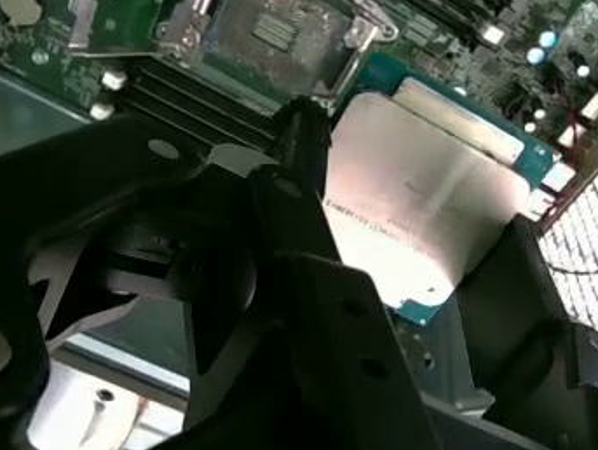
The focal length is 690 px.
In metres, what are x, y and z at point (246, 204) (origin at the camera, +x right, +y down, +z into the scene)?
(-0.008, -0.003, 0.110)

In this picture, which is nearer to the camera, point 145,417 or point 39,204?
point 39,204

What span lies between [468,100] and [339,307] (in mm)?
74

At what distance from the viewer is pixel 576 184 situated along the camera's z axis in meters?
0.334

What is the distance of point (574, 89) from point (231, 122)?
17.7cm

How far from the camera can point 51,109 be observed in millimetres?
375

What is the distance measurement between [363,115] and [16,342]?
0.297 ft

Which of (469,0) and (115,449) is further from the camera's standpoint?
(115,449)

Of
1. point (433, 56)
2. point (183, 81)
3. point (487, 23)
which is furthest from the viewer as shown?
point (183, 81)

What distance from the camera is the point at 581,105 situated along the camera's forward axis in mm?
334

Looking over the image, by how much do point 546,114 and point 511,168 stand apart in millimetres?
221

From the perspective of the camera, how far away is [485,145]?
14.4cm

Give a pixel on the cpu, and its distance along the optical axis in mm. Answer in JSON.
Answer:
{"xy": [428, 204], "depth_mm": 151}

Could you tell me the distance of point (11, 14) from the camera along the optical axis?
35.2 centimetres

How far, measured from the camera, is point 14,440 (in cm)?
6.6

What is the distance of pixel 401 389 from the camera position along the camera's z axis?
0.257 ft

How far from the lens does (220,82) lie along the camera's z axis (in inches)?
14.25

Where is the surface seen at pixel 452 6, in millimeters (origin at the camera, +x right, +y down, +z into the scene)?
(72, -102, 321)
